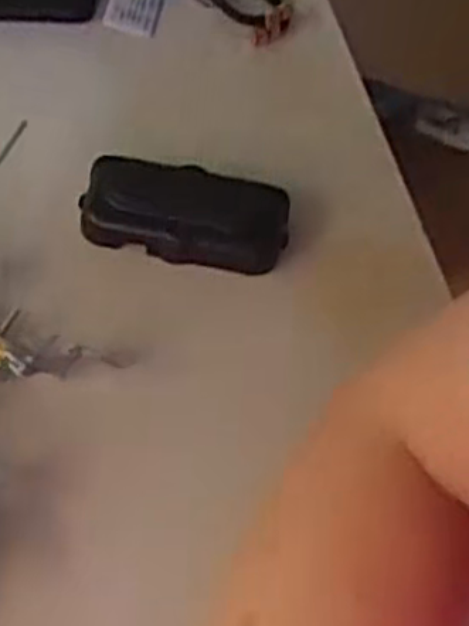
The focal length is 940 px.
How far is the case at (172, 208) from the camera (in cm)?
50.2
